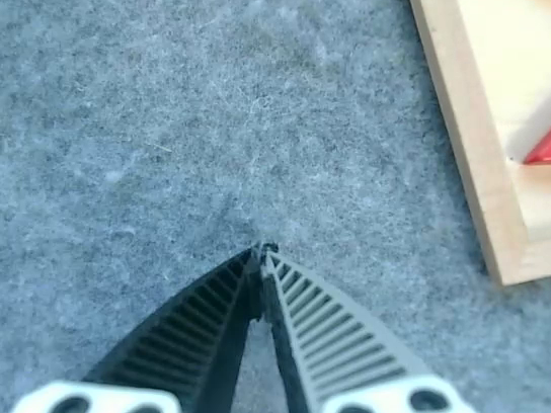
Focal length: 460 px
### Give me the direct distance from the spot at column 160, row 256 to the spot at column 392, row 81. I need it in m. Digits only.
0.084

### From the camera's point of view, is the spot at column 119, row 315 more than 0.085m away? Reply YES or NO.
YES

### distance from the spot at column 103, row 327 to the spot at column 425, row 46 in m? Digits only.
0.122

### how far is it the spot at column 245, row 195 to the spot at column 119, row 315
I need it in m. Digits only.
0.049

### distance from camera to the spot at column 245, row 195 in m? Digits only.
0.132

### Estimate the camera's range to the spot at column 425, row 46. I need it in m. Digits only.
0.130

